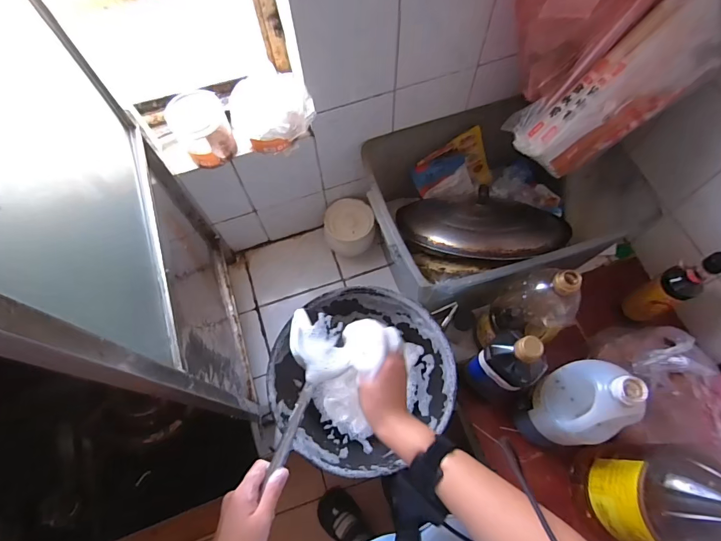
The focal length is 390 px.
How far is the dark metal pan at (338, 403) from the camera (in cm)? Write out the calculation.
Edges: (361, 286), (361, 478)
True span ≈ 35.7 cm
Apparent span = 478 - 286 = 192 px
Depth = focal length · true span / apparent span = 390 · 35.7 / 192 = 72.5 cm
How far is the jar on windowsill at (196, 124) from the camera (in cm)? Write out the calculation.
Edges: (186, 93), (214, 168)
True span ≈ 12.7 cm
Apparent span = √((214 - 186)² + (168 - 93)²) = 80 px
Depth = focal length · true span / apparent span = 390 · 12.7 / 80 = 61.9 cm
